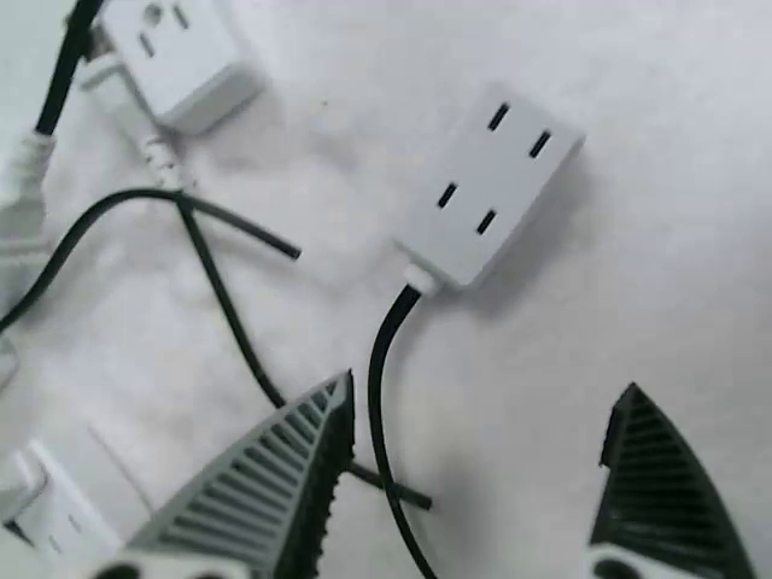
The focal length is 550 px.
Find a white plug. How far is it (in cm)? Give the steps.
Position in the image: (181, 48)
Endpoints: (132, 80), (230, 23)
Size in the image = √((230 − 132)² + (80 − 23)²) = 113 px
Real size ≈ 2.8 cm
Depth = focal length × real size / size in the image = 550 × 2.8 / 113 = 13.6 cm
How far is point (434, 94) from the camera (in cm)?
14.0
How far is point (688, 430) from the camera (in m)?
0.149
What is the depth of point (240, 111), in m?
0.148
